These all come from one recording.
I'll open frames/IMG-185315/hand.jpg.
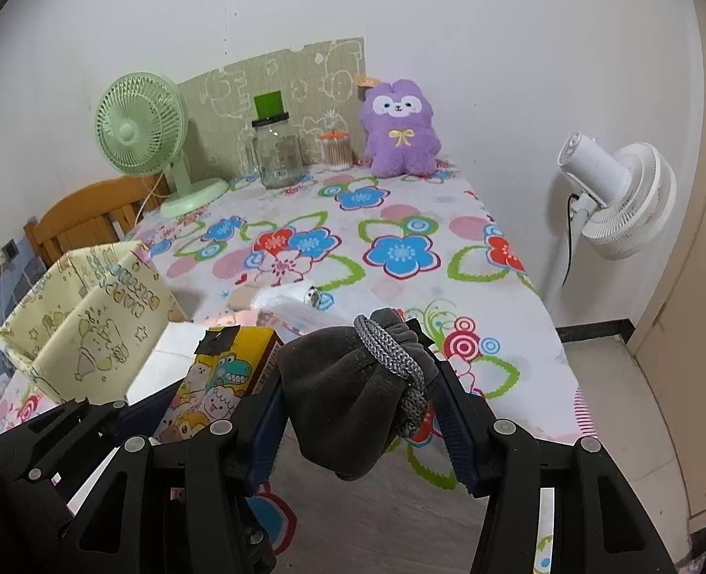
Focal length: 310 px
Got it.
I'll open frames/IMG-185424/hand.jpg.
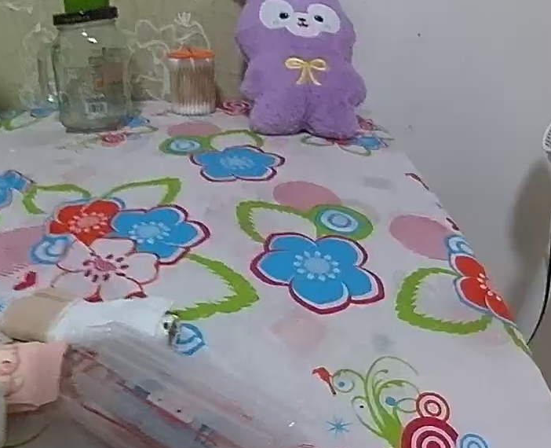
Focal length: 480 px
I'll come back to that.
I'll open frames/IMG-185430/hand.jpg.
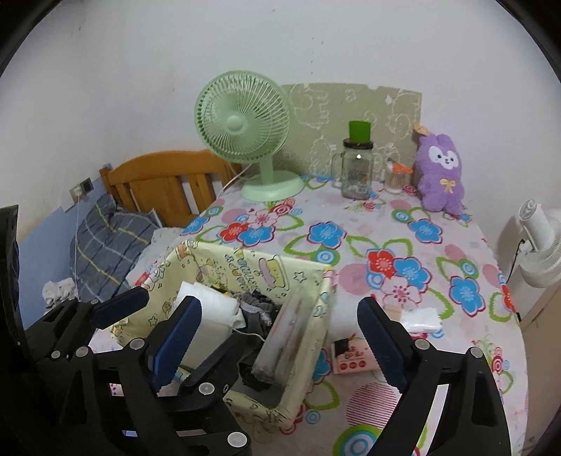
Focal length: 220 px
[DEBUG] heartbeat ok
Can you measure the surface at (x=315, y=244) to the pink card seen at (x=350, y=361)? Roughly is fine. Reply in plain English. 9 inches or so.
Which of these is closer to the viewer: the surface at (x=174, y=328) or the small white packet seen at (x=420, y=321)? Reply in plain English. The surface at (x=174, y=328), by the look of it.
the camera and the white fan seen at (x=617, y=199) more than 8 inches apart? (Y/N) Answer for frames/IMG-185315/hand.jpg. Y
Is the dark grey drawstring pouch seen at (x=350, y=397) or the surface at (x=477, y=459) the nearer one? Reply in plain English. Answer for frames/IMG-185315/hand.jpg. The surface at (x=477, y=459) sits closer.
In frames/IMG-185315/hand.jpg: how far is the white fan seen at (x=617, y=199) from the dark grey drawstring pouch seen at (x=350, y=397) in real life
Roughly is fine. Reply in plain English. roughly 26 inches
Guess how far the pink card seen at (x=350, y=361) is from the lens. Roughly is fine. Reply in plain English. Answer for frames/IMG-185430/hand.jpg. Roughly 8 inches from the viewpoint.
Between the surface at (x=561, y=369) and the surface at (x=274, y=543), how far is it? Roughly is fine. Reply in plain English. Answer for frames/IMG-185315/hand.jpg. Best guess: 9 inches.
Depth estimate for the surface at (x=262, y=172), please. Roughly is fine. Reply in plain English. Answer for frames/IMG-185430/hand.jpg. It's roughly 22 inches from the lens.
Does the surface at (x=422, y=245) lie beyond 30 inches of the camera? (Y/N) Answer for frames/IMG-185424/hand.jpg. N
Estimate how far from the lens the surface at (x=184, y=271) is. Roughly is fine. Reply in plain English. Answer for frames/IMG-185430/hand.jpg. 11 inches from the camera.
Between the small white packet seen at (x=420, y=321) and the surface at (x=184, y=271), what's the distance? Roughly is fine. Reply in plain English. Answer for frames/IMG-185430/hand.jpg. That's roughly 13 inches.
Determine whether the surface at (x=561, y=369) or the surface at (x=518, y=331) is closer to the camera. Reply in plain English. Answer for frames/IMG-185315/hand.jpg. The surface at (x=561, y=369) is in front.
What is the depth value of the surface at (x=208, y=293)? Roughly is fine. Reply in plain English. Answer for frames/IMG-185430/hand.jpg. Its depth is about 8 inches.
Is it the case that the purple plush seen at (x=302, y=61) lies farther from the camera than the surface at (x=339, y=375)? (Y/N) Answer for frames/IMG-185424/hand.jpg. Y
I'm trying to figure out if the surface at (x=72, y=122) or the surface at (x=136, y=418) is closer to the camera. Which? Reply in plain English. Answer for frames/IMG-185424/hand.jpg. The surface at (x=136, y=418) is in front.
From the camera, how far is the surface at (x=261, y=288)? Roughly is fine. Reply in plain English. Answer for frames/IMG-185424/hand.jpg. I'd say 11 inches.
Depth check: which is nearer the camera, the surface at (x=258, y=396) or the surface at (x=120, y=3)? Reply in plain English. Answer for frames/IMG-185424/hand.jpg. It looks like the surface at (x=258, y=396) is nearer.
